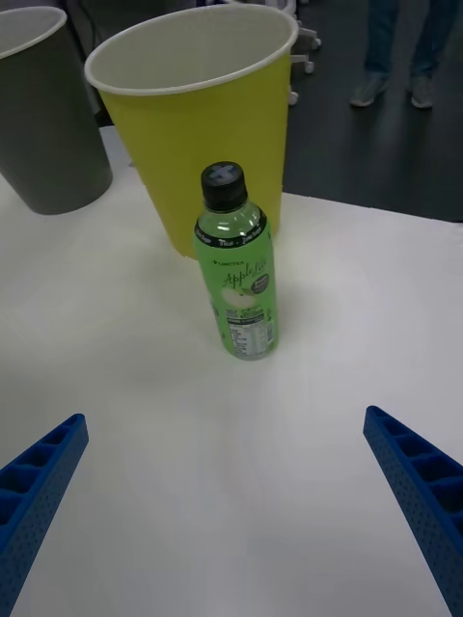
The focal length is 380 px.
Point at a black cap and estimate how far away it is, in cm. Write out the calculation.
Pixel: (224, 185)
Edge pixels: (220, 162), (227, 210)
Size in the image = sqrt((227 - 220)**2 + (210 - 162)**2) = 49 px
Physical size ~ 3.4 cm
Distance from the camera = focal length * physical size / size in the image = 380 * 3.4 / 49 = 26.4 cm
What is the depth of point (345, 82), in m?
2.266
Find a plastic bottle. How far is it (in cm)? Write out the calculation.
Pixel: (233, 247)
Edge pixels: (201, 265), (272, 255)
Size in the image = sqrt((272 - 201)**2 + (265 - 255)**2) = 72 px
Physical size ~ 5.7 cm
Distance from the camera = focal length * physical size / size in the image = 380 * 5.7 / 72 = 30.1 cm
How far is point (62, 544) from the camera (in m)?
0.315
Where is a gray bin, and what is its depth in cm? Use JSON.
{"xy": [50, 142], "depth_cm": 52.5}
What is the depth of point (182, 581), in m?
0.287
